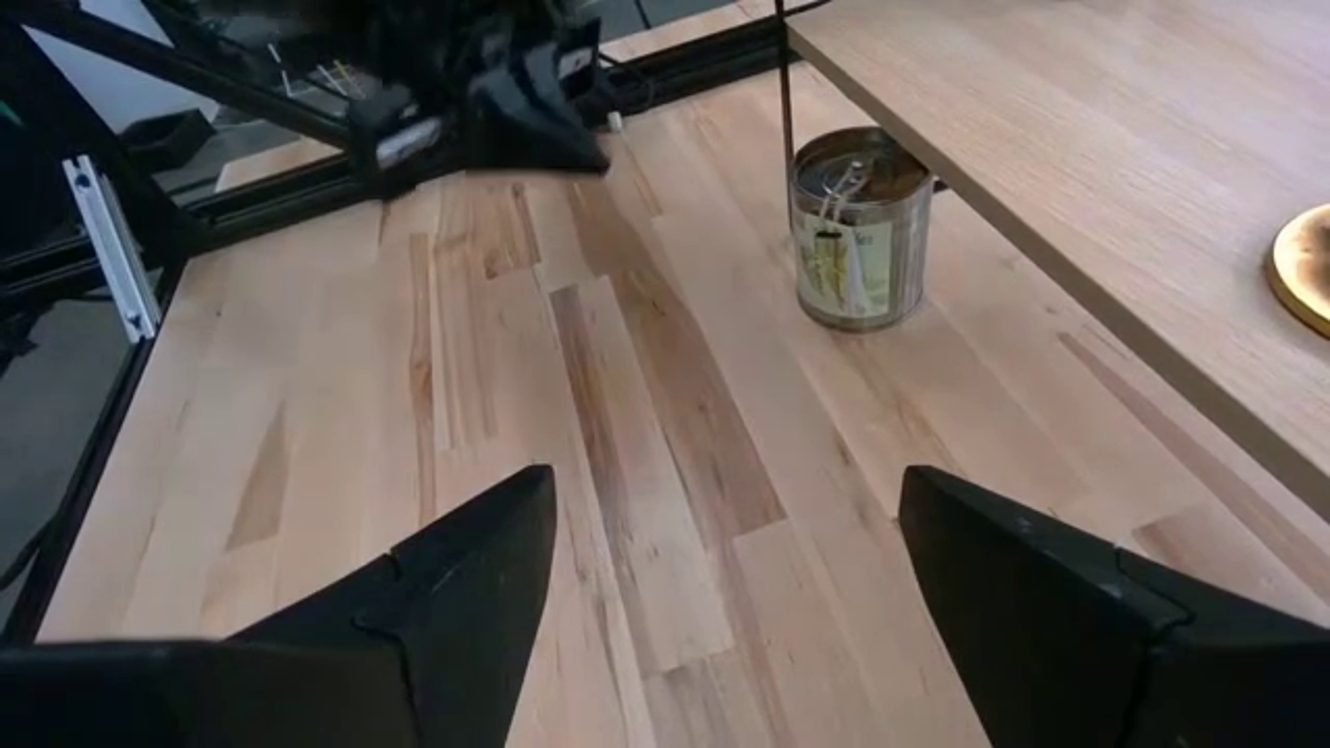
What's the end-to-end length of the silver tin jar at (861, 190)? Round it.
About 0.11 m.
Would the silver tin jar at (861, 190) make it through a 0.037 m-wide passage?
No.
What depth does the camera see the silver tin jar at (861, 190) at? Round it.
About 0.35 m.
